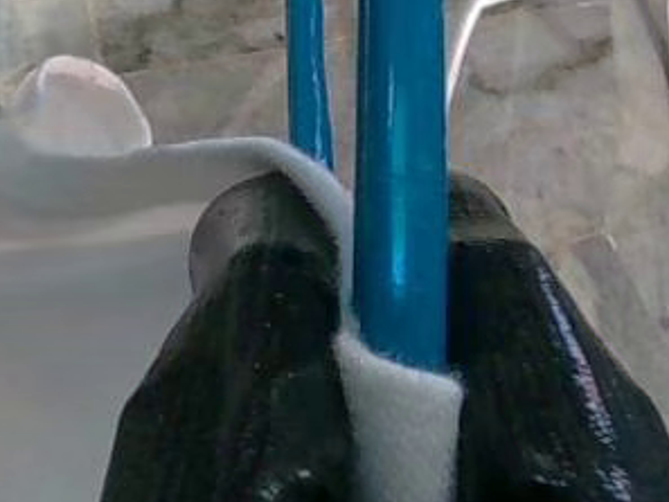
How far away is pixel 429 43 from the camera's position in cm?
7.2

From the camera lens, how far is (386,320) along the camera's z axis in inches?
2.68

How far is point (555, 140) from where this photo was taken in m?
1.214

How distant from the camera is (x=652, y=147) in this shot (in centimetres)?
131.5

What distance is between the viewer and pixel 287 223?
76 millimetres

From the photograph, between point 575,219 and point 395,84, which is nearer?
point 395,84

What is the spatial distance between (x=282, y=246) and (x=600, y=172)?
1.237 metres

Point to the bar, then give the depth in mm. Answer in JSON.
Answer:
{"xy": [397, 64], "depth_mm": 71}

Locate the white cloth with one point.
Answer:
[21,314]

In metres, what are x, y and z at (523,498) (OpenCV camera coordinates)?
(0.012, 0.015, 0.059)

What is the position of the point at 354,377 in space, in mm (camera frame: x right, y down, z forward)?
(1, 9, 66)

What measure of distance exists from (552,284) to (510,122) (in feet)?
3.717

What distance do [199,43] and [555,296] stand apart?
3.020 ft

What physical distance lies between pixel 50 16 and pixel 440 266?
0.876 metres

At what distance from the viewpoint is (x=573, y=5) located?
4.137ft

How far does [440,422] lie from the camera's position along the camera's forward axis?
0.212ft

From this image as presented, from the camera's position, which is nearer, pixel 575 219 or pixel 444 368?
pixel 444 368

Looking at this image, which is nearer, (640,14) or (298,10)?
(298,10)

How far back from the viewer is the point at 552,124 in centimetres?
121.4
